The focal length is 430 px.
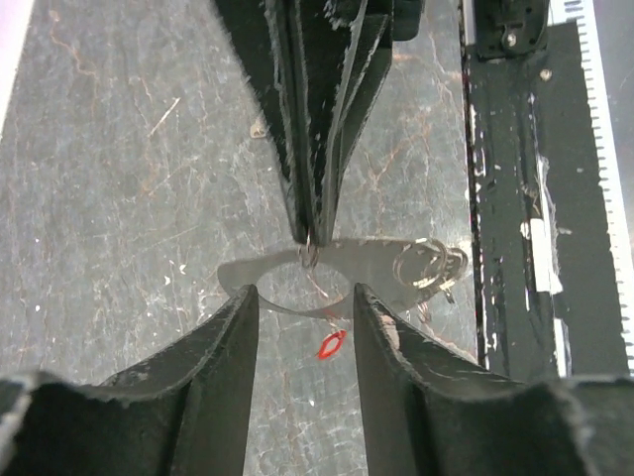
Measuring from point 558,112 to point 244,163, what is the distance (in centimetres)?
34.8

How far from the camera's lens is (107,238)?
21.95 inches

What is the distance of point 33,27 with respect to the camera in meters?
0.72

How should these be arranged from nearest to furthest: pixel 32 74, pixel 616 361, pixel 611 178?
pixel 616 361 < pixel 611 178 < pixel 32 74

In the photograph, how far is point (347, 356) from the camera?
43.3cm

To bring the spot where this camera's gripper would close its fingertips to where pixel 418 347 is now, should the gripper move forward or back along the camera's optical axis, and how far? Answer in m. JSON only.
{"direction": "back", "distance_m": 0.058}

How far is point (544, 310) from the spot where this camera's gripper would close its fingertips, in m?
0.33

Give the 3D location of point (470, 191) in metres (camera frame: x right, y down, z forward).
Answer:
(0.159, -0.048, 0.447)

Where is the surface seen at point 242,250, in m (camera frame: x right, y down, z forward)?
(-0.087, 0.014, 0.497)

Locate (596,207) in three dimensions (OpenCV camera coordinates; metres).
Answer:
(0.261, -0.028, 0.401)

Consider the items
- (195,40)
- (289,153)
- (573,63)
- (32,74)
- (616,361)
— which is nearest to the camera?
(289,153)

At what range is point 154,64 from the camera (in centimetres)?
61.7

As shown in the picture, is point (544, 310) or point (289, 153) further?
point (544, 310)

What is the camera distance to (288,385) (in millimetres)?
442

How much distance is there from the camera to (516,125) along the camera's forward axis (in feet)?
1.46

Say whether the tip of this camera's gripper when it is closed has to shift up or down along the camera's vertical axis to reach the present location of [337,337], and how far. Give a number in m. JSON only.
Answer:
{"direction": "down", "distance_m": 0.082}

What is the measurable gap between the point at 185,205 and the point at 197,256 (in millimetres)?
70

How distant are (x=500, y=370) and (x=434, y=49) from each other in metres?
0.35

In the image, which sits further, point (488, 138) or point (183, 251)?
point (183, 251)

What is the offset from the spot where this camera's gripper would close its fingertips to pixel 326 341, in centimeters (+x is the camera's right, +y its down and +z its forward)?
(1.4, 8.7, 29.0)

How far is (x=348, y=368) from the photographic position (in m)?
0.43

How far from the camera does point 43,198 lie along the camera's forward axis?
610 millimetres

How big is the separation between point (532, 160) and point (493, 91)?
89 mm

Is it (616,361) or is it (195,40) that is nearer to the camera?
(616,361)

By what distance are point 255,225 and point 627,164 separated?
15.01 inches

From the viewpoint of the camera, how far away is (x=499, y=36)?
466mm

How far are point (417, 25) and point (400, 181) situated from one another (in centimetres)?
31.6
